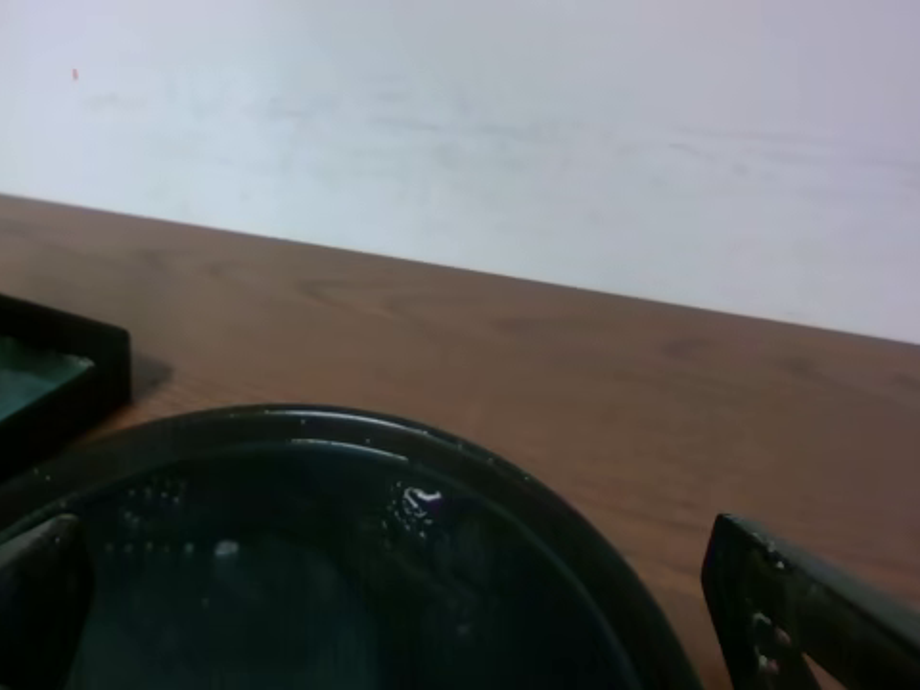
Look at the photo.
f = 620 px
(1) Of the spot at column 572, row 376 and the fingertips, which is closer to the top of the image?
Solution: the spot at column 572, row 376
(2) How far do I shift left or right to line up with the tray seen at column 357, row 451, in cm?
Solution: left 1.9 centimeters
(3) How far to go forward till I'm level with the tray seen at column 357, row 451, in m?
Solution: 0.239 meters
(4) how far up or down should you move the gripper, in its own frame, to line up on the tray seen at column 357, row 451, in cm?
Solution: down 14.2 centimeters
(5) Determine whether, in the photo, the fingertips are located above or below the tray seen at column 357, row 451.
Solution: below
